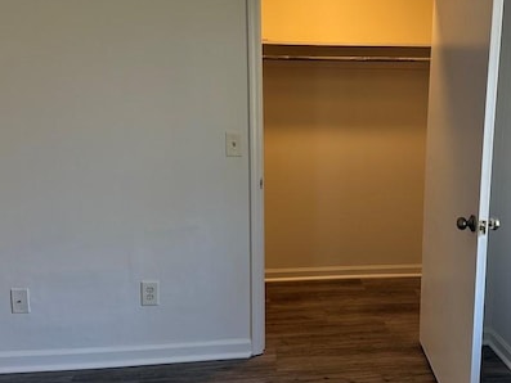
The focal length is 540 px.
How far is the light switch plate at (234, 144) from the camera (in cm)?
256.1
